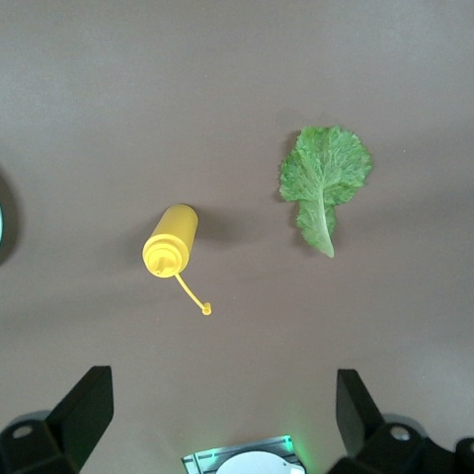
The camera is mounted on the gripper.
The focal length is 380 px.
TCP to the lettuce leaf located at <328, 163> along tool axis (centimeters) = 34.5
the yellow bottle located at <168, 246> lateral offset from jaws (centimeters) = left by 7.2
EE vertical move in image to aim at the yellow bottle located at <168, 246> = up
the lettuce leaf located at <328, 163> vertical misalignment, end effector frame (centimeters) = up by 11.8
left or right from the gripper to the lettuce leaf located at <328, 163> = right
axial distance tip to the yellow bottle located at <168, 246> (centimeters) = 22.7
